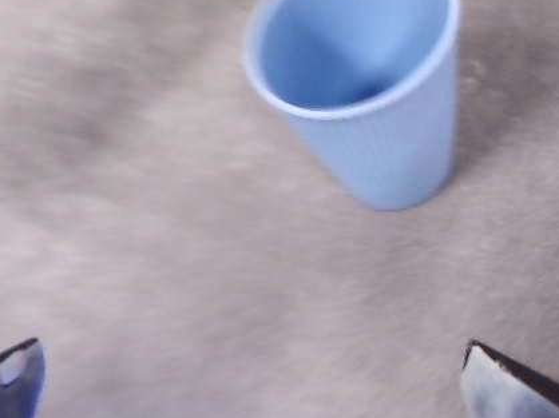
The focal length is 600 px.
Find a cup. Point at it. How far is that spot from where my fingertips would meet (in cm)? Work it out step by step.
Where the fingertips would meet: pixel (256, 354), depth ≈ 13.4 cm
Cup: pixel (360, 68), depth ≈ 29.8 cm
Ahead = object depth - fingertip depth = 29.8 - 13.4 = 16.4 cm
Right of the fingertips ≈ 5.1 cm
Down from the fingertips ≈ -11.0 cm
Distance = √(ahead² + right² + down²) = √(16.4² + 5.1² + (-11.0)²) = 20.4 cm
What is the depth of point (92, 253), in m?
0.38
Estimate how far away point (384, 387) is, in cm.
27.5
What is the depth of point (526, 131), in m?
0.30
